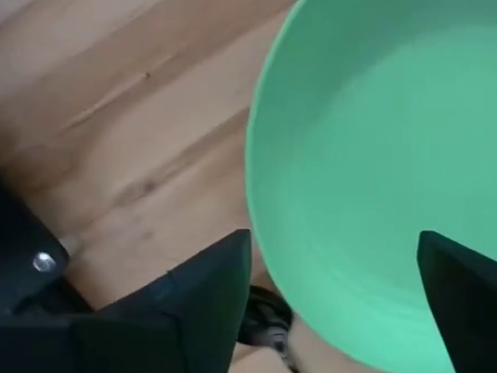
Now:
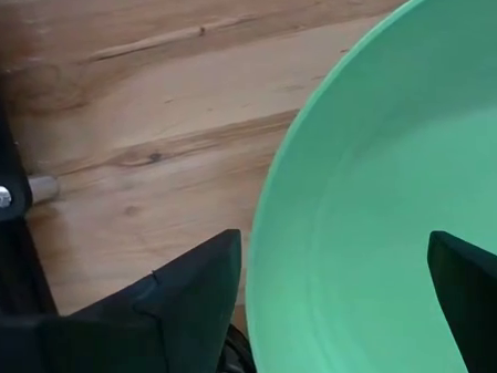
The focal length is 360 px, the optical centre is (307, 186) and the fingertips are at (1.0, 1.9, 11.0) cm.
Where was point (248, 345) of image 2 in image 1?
[281, 298]
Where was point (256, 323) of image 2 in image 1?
[281, 281]
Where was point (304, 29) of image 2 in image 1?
[228, 43]
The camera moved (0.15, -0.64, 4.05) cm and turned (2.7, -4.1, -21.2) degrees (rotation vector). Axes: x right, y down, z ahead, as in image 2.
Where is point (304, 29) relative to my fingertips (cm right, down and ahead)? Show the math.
Match in image 1: (228, 43)
Lens distortion: small
Without the rotation = (228, 43) rotated by (-2.7, 4.1, 21.2) degrees = (307, 49)
Parallax in y = 49 - 29 = 20 px
Pixels from centre = 49 - 186 = -137 px
Depth = (focal length · move down - pixels from centre · move ahead) / parallax = (360 · (-0.64) - (-137) · 4.05) / 20 = (-230.4 - (-554.85)) / 20 = 324.45 / 20 = 16.2 cm
Right of the camera = (x - centre x) · depth / focal length = (304 - 307) · 16.2 / 360 = -0.1 cm
Down from the camera = (y - centre y) · depth / focal length = (29 - 186) · 16.2 / 360 = -7.1 cm
Offset = (right, down, depth) - fingertips = (-0.1, -7.1, 16.2) - (1.0, 1.9, 11.0) = (-1.1, -9.0, 5.2) cm
Between the fingers? no
